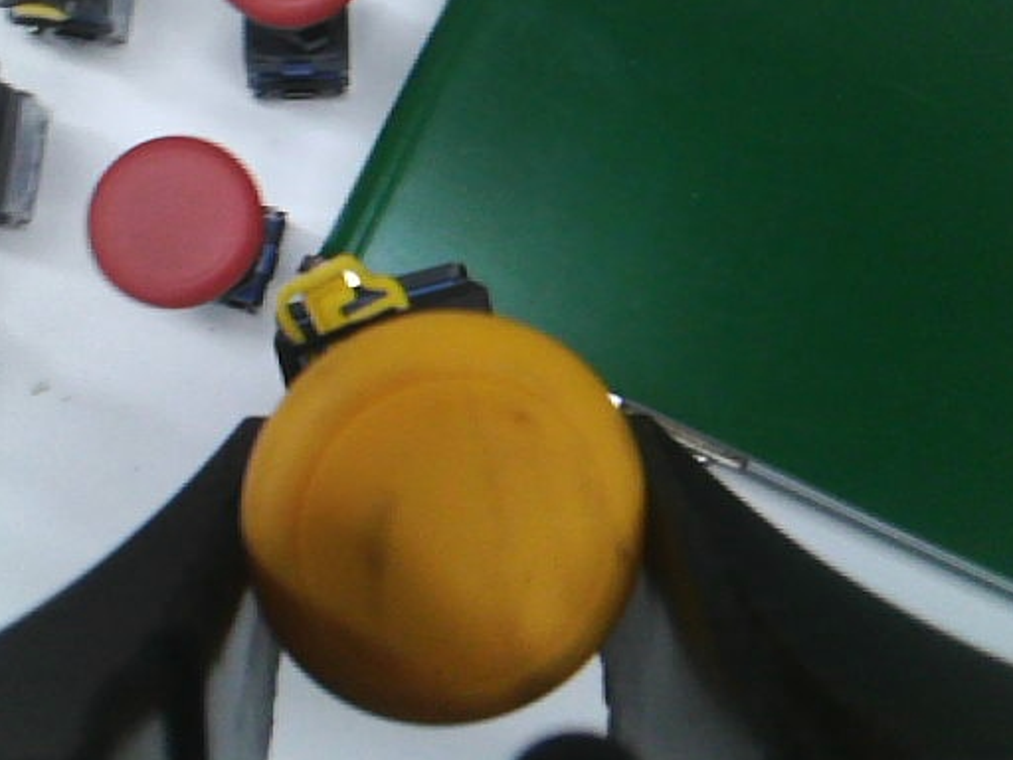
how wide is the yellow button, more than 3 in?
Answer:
No.
